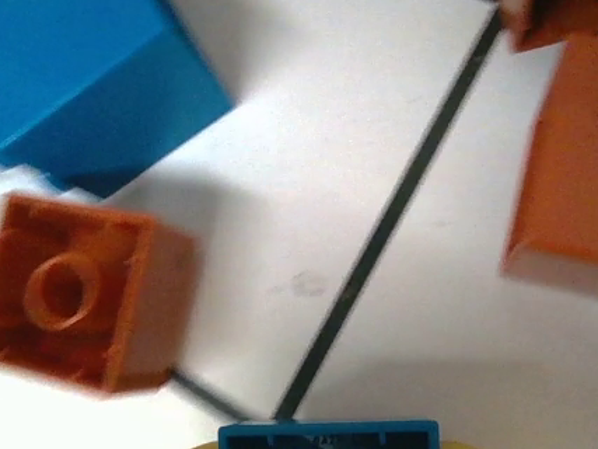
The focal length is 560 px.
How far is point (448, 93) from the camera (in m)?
0.111
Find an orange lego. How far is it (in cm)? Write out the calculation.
Location: (87, 292)
Opposite edges: (64, 379), (109, 210)
Size in pixels = √((109 - 64)² + (379 - 210)²) = 175 px
True size ≈ 3.0 cm
Distance from the camera = focal length · true size / size in pixels = 560 · 3.0 / 175 = 9.6 cm
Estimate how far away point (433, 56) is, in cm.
11.3
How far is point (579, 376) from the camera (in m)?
0.098
